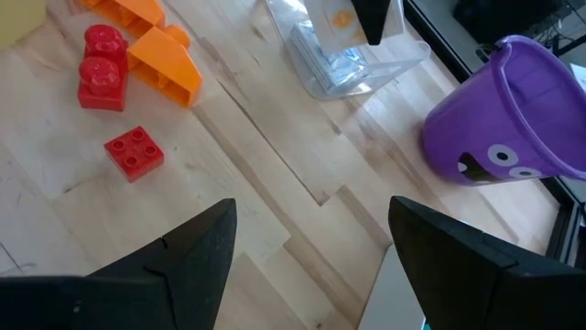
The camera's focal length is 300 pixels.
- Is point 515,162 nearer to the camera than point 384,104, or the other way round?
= point 515,162
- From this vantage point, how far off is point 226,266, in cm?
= 9.4
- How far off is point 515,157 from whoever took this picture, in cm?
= 28.9
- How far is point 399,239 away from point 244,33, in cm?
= 31.5
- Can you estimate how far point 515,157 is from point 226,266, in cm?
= 31.1
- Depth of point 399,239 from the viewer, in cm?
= 9.9
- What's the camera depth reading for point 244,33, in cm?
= 34.4
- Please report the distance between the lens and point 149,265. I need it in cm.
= 6.1
